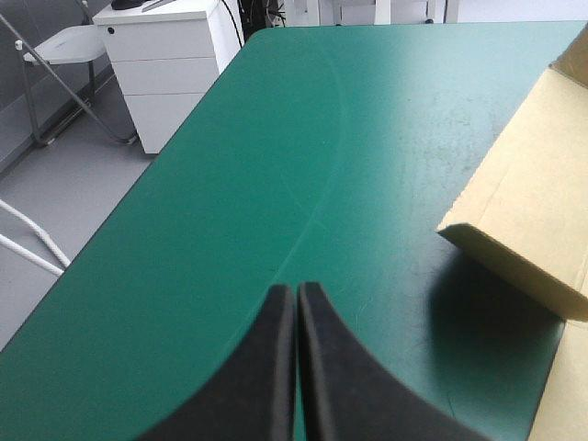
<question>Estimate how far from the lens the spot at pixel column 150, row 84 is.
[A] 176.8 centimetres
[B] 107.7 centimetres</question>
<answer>A</answer>
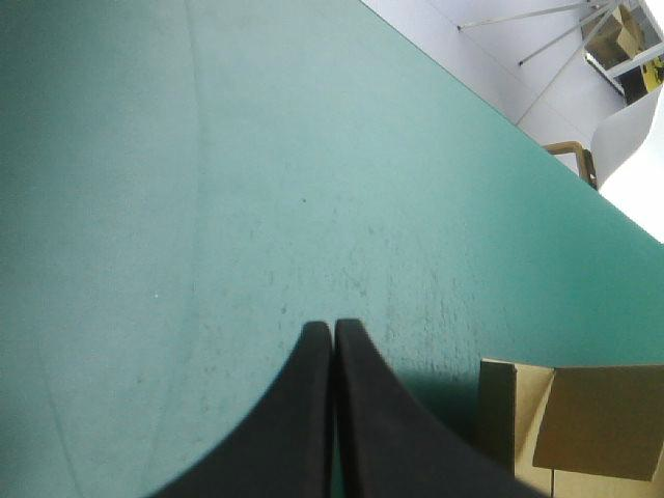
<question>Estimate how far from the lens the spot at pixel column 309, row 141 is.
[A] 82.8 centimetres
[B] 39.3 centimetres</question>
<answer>B</answer>
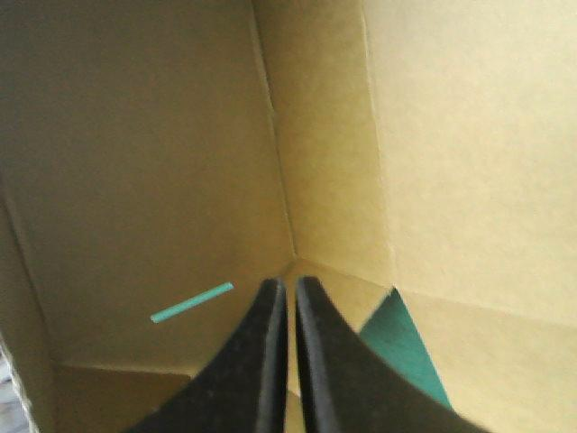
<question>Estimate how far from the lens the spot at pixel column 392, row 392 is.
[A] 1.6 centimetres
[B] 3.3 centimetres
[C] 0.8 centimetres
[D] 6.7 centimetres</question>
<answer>D</answer>
